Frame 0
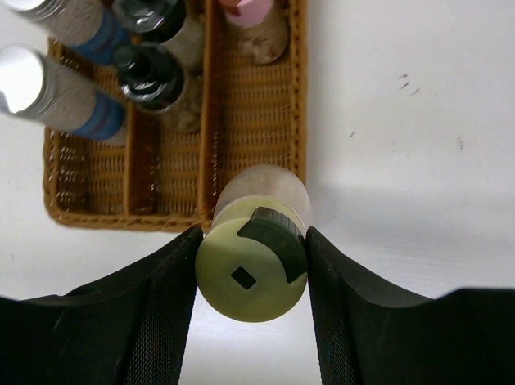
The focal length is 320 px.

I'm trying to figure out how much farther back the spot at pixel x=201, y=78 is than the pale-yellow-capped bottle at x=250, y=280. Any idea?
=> 10.5 inches
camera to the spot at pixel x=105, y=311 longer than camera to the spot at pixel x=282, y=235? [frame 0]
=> Nope
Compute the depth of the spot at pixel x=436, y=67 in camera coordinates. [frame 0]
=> 14.0 inches
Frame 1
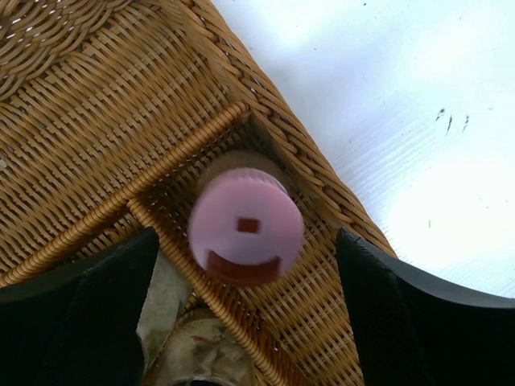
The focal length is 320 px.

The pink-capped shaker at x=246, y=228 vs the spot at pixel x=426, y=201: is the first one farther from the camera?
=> Nope
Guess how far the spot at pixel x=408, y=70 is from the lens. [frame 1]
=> 9.5 inches
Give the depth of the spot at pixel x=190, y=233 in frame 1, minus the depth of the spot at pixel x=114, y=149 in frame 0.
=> -11.3 inches
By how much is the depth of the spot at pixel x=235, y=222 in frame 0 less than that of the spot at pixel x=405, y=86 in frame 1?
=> 4.6 inches
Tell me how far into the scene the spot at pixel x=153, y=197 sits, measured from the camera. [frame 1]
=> 8.3 inches
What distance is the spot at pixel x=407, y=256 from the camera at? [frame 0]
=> 14.0 inches
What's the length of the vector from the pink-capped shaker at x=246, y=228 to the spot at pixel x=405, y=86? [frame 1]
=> 7.7 inches
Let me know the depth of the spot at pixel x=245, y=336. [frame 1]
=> 7.6 inches
